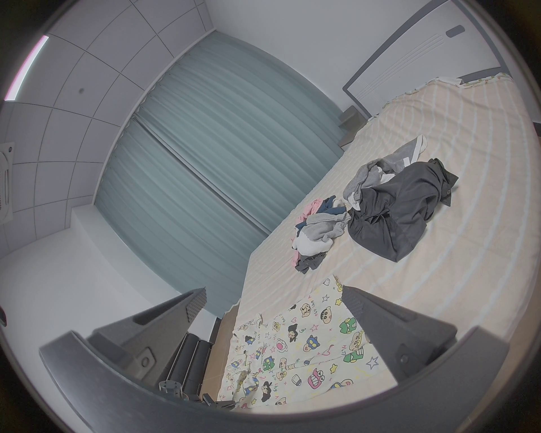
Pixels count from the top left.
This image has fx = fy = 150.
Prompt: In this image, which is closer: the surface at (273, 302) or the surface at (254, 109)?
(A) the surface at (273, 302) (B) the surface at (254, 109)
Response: A

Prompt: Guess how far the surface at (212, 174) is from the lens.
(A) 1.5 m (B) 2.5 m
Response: A

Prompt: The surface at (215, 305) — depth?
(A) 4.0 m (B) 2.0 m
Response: B

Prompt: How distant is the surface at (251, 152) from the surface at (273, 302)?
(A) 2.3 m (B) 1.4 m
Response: B

